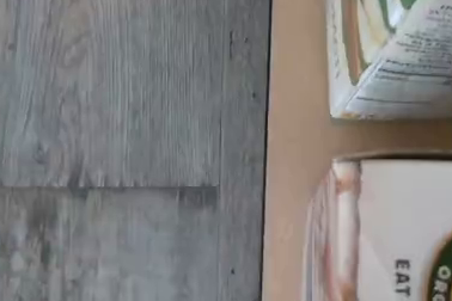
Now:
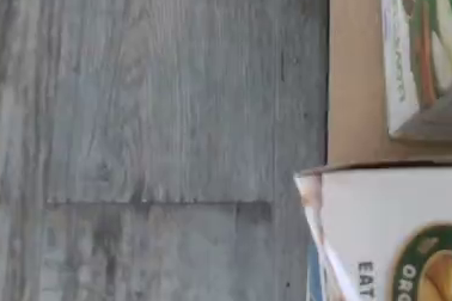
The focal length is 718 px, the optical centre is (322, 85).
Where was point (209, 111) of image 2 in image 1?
[153, 92]
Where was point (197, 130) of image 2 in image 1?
[140, 112]
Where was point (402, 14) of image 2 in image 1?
out of view
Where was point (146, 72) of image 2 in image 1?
[87, 50]
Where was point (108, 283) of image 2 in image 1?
[42, 271]
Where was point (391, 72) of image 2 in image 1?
[330, 47]
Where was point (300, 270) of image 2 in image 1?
[245, 257]
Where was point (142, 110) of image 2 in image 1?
[82, 90]
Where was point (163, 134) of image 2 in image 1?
[103, 115]
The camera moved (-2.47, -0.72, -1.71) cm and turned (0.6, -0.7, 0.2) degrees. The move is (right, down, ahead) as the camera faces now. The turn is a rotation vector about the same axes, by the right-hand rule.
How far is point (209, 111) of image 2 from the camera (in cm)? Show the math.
Match in image 1: (153, 92)
Lens distortion: small
Without the rotation = (153, 92) rotated by (-0.6, 0.7, -0.2) degrees = (162, 100)
Disparity in x = 162 - 209 = -47 px
Pixels from centre = 162 - 322 = -160 px
Depth = (focal length * move right - pixels from centre * move ahead) / disparity = (718 * (-2.47) - (-160) * (-1.71)) / (-47) = (-1773.46 - 273.6) / (-47) = -2047.06 / (-47) = 43.6 cm
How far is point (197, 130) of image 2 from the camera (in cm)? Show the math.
Match in image 1: (140, 112)
Lens distortion: small
Without the rotation = (140, 112) rotated by (-0.6, 0.7, -0.2) degrees = (149, 120)
Disparity in x = 149 - 197 = -48 px
Pixels from centre = 149 - 322 = -173 px
Depth = (focal length * move right - pixels from centre * move ahead) / disparity = (718 * (-2.47) - (-173) * (-1.71)) / (-48) = (-1773.46 - 295.83) / (-48) = -2069.29 / (-48) = 43.1 cm
